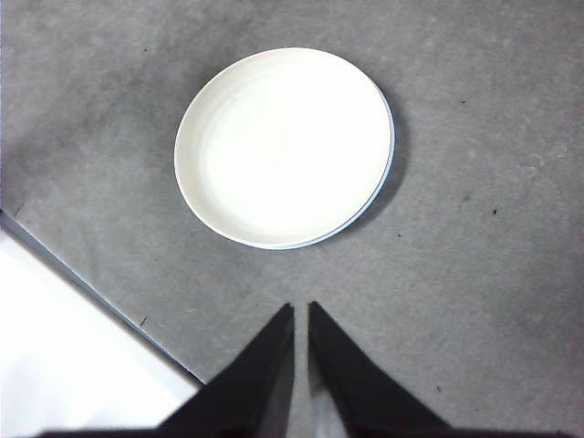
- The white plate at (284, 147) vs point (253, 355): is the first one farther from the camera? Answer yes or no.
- Yes.
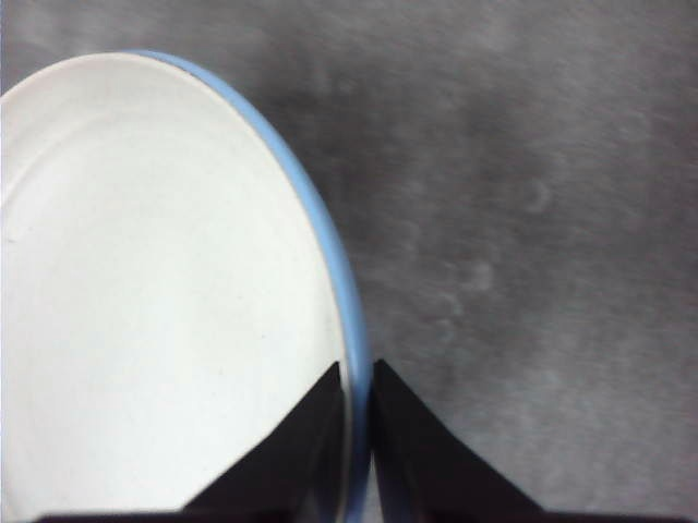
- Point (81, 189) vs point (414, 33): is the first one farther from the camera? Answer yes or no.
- No.
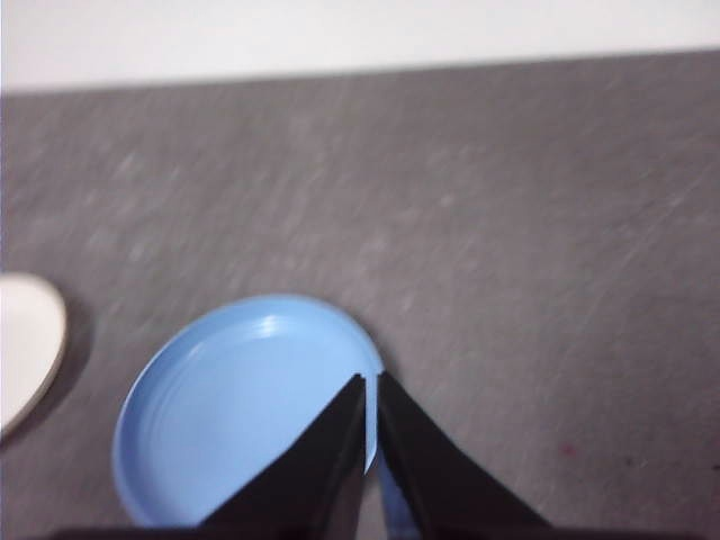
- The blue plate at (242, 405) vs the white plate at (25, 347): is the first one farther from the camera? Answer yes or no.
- No.
